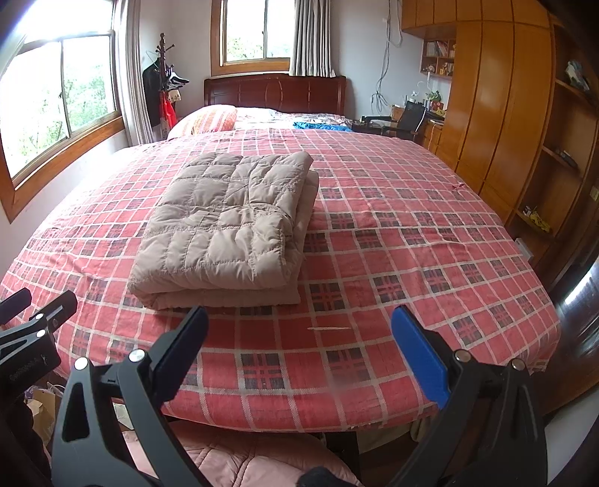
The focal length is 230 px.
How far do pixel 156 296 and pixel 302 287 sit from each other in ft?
0.636

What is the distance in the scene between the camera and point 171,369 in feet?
0.233

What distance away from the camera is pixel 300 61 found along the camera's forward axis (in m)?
2.016

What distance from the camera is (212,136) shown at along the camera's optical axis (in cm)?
84.6

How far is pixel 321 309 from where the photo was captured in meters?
0.286

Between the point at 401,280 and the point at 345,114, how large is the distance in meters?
2.787

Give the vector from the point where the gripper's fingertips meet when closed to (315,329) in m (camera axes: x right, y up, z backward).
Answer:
(0.019, -0.061, -0.136)

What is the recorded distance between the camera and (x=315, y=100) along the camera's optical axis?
7.739 ft

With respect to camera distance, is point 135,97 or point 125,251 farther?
point 135,97

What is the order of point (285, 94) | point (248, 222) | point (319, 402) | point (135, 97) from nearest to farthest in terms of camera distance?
point (319, 402) < point (248, 222) < point (135, 97) < point (285, 94)

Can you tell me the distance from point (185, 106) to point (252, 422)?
10.512ft

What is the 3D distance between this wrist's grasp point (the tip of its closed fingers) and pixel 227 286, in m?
0.121

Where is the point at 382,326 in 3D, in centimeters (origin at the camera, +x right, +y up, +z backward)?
(10.5, -9.9, -26.6)

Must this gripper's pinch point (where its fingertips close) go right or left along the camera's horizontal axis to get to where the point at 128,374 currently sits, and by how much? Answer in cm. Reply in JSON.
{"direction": "left", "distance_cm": 6.0}

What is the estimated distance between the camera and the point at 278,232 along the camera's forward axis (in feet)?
0.806

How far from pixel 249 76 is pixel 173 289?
9.375ft

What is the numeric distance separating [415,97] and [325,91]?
1145 millimetres

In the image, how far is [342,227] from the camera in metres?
0.411

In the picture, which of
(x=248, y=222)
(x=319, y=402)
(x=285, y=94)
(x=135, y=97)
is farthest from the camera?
(x=285, y=94)

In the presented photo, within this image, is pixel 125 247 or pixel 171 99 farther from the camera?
pixel 171 99

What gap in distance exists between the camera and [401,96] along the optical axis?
7.339ft

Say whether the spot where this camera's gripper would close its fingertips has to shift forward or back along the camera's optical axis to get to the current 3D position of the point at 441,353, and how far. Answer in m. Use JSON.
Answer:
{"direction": "back", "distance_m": 0.056}

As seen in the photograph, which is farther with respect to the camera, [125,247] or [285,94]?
[285,94]

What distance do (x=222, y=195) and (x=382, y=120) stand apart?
2.631 meters

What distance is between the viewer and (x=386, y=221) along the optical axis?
1.407 feet

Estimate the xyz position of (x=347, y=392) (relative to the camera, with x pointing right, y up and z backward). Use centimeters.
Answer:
(5.2, -15.3, -20.7)

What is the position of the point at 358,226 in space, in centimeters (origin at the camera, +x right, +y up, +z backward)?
(11.0, 4.0, -41.5)
